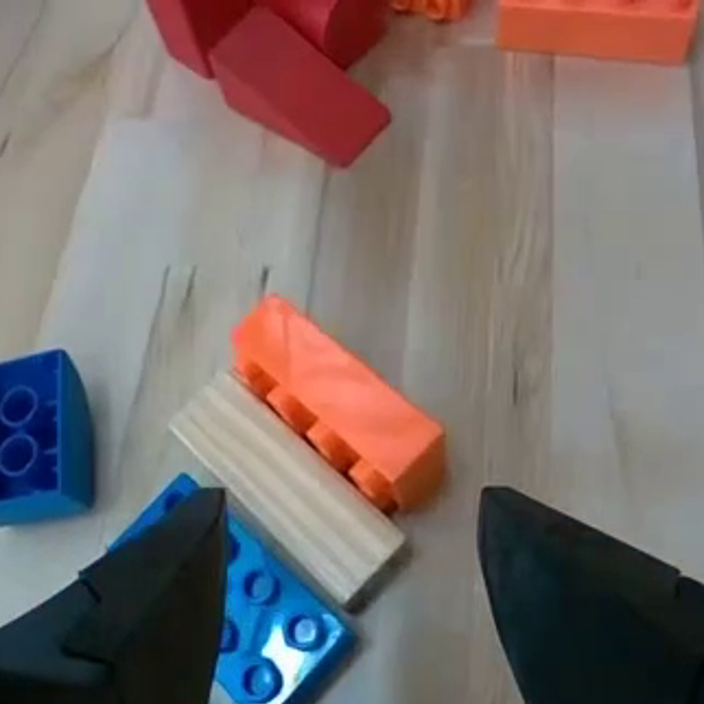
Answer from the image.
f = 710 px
(1) If I put my fingers on the right side of the blue block at pixel (29,468), from the camera's view, are they between the blue block at pixel (29,468) and the red block at pixel (287,88)?
Solution: yes
(2) To wedge a folded napkin into the gap between the blue block at pixel (29,468) and the orange studded block at pixel (364,427), which side of the blue block at pixel (29,468) should it go against, from the camera's view: right or left?
Solution: right
